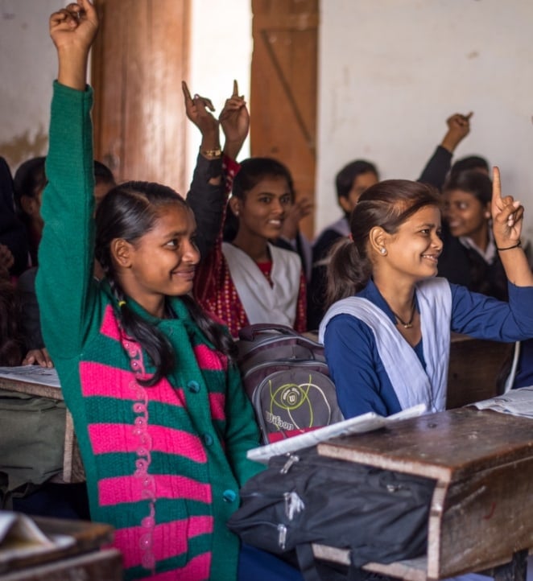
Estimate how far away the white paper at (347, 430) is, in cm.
217.6
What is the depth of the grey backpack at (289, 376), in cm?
273.0
